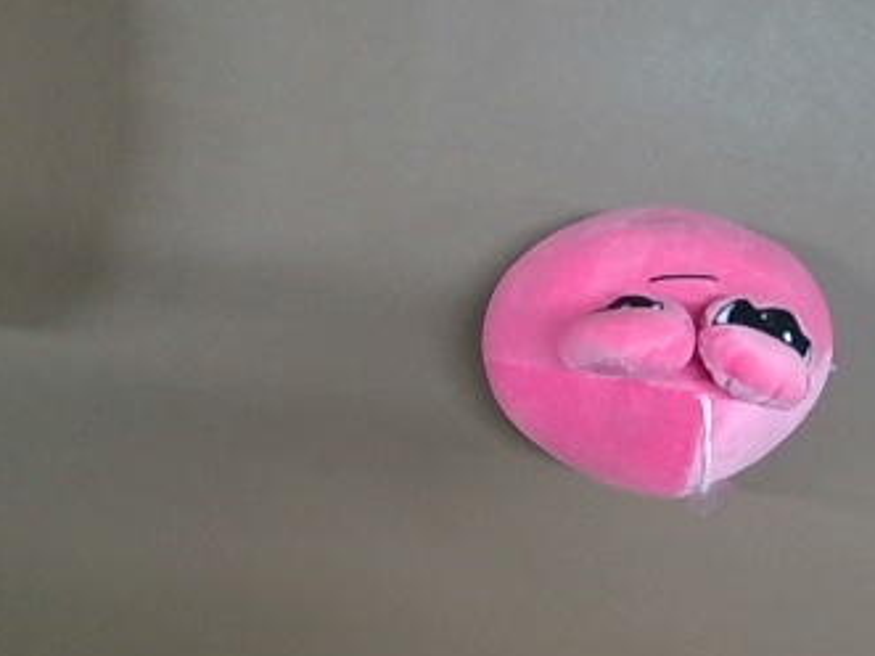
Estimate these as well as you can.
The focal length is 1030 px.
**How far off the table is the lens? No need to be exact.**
Approximately 25 inches.

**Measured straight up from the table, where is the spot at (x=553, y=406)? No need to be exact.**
Approximately 4 inches.

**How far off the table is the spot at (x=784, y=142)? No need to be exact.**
Approximately 0 inches.

